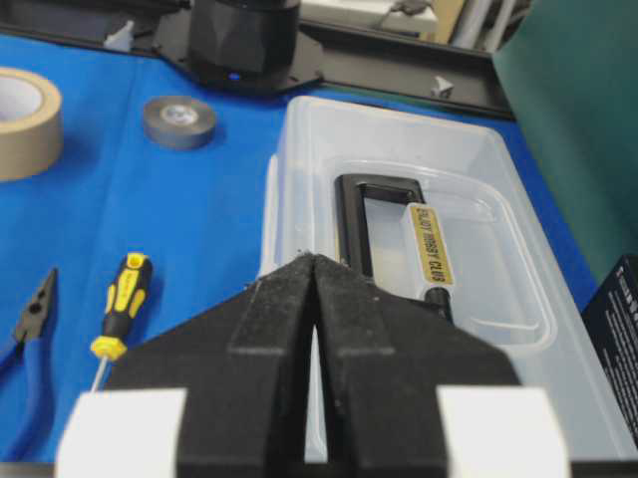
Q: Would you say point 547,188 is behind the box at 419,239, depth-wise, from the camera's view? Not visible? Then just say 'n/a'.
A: yes
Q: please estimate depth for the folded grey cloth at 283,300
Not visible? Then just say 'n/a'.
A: n/a
